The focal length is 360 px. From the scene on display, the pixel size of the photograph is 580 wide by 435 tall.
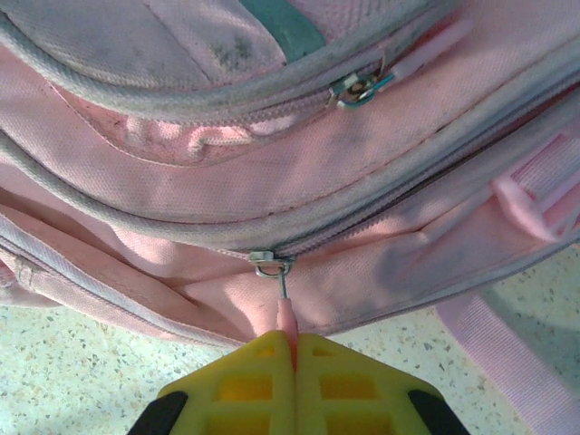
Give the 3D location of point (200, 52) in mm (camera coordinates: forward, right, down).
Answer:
(80, -21, -38)

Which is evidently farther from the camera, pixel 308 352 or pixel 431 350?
pixel 431 350

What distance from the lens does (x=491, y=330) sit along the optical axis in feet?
0.593

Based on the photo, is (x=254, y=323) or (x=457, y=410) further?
(x=457, y=410)

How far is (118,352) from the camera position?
8.28 inches

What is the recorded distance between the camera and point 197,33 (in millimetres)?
80

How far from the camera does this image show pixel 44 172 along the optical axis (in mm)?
93

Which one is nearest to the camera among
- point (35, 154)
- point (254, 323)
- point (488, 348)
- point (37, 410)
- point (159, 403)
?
point (159, 403)

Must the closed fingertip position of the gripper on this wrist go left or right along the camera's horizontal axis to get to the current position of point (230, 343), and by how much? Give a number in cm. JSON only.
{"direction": "left", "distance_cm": 2.3}

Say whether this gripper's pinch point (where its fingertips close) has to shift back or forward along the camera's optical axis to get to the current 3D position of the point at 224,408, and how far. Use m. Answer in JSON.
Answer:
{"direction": "back", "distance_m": 0.034}

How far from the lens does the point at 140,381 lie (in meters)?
0.206

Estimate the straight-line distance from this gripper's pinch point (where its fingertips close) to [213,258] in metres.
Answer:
0.041

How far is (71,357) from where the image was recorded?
0.702 feet

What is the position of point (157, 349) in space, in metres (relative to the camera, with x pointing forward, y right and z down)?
(0.207, -0.079, 0.075)

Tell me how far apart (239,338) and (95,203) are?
65 millimetres

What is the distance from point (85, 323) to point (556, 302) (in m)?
0.266

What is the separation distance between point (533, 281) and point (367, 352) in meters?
0.095

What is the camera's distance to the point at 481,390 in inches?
7.07

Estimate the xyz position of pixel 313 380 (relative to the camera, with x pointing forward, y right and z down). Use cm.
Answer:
(6.7, 0.4, 3.0)

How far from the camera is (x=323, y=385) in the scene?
0.071 metres

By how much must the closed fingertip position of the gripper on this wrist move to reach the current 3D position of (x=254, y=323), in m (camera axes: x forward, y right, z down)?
(0.030, -0.014, 0.001)

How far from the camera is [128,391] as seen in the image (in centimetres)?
20.6

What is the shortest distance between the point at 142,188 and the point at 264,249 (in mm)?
38

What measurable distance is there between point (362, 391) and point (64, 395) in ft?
0.710

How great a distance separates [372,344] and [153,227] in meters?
0.140

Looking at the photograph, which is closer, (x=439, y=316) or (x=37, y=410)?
(x=439, y=316)

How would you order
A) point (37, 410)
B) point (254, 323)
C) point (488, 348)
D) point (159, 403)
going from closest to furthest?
point (159, 403) < point (254, 323) < point (488, 348) < point (37, 410)
